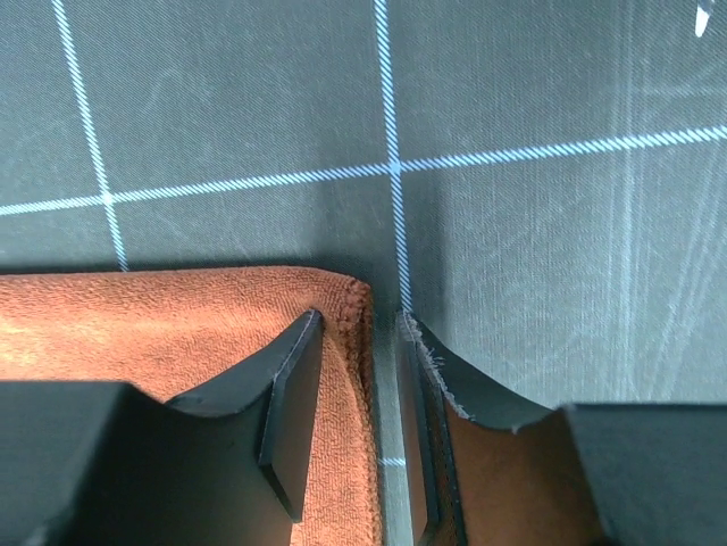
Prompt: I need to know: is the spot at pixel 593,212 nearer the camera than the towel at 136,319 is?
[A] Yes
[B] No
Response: [A]

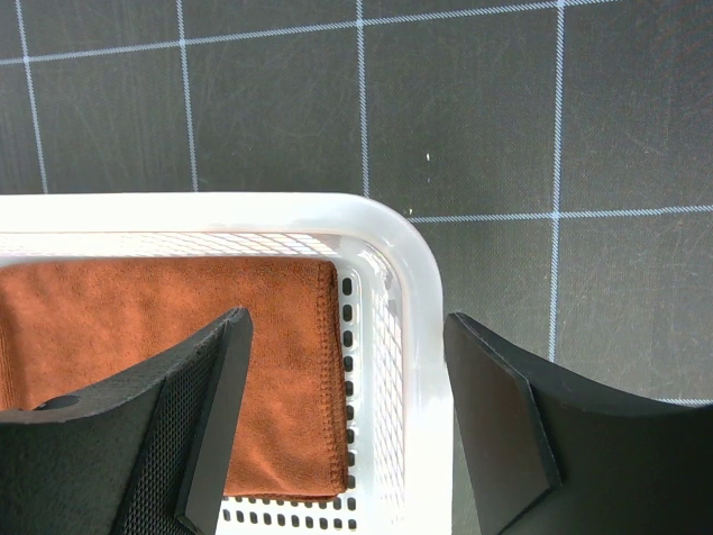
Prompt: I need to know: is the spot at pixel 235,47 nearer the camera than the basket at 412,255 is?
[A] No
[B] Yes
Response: [A]

